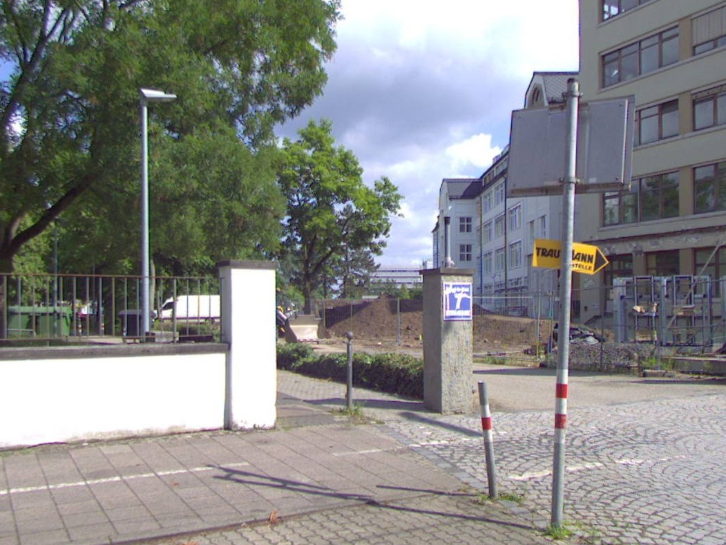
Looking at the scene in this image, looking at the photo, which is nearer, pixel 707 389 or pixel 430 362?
pixel 430 362

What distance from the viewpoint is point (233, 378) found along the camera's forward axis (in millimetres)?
7828

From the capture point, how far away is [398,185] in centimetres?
3971

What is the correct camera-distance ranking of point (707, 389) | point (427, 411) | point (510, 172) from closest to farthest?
point (510, 172)
point (427, 411)
point (707, 389)

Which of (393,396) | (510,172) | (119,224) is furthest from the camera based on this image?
(119,224)

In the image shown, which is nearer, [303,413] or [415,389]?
[303,413]

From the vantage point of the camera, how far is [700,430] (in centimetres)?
870

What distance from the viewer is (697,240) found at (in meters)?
36.6

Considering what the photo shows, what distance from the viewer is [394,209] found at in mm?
39281

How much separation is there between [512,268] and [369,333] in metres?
47.9

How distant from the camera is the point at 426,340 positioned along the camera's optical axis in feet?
31.8

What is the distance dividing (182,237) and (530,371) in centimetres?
1133

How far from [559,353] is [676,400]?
9911 mm

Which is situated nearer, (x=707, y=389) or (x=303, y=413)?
(x=303, y=413)

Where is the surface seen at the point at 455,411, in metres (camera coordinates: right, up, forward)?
(1.26, -1.84, 9.39)

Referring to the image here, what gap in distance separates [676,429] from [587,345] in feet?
41.0

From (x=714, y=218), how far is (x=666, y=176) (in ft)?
15.2

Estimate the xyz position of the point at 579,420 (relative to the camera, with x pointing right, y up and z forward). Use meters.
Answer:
(2.79, -1.86, 8.97)

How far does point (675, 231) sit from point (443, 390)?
3266 centimetres

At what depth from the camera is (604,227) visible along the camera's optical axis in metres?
41.7

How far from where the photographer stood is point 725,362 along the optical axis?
1501 cm

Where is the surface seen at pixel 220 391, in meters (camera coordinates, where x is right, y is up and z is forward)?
(-1.66, -1.32, 7.80)

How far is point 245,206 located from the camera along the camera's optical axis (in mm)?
15913
